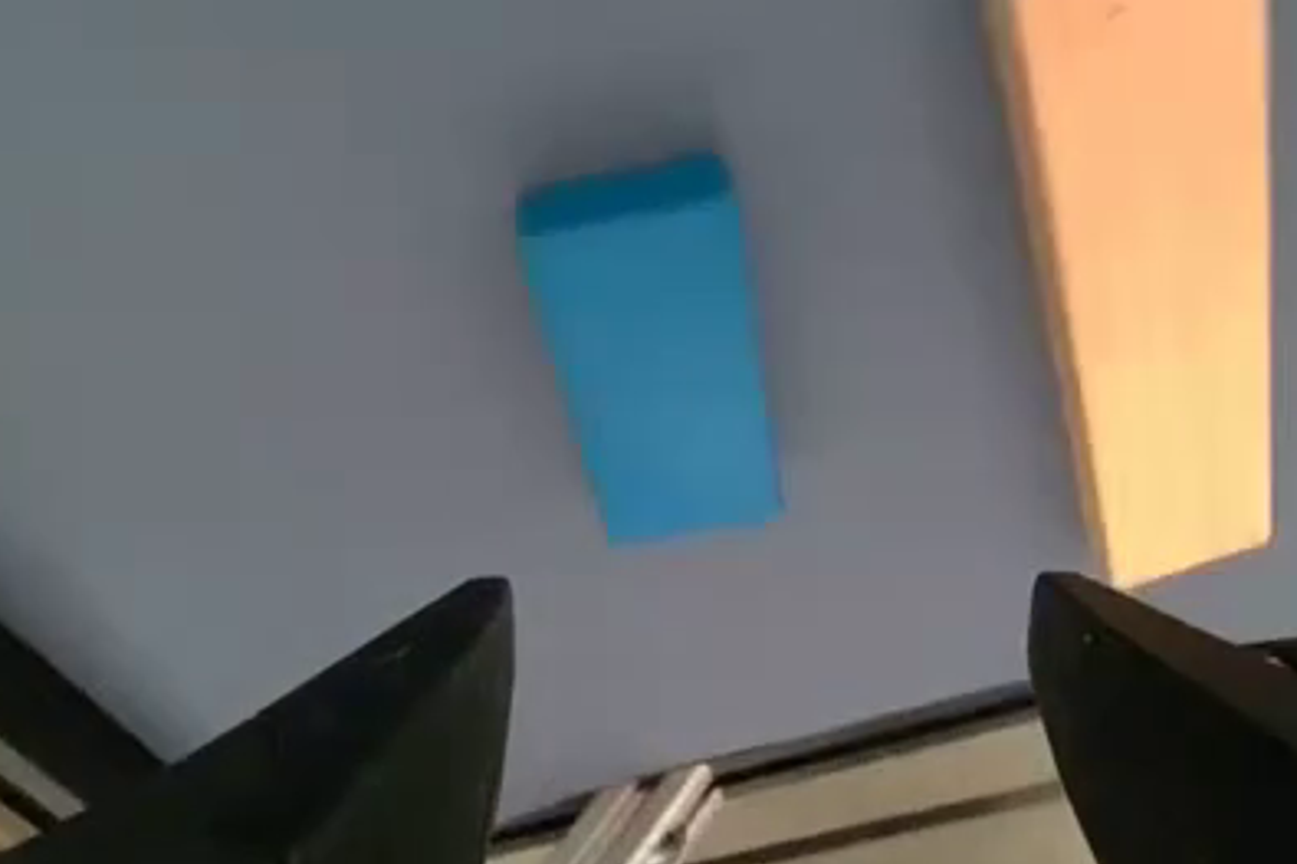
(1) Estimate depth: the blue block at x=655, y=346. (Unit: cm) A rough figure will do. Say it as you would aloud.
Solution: fifteen centimetres
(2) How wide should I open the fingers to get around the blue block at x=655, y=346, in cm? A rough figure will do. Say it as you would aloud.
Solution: three centimetres
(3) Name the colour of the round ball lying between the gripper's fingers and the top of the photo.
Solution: There is no round ball there; the object is a blue rectangular block.
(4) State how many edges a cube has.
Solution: 12 edges
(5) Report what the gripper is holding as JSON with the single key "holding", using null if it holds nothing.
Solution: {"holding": null}
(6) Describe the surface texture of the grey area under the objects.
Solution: Smooth and plain
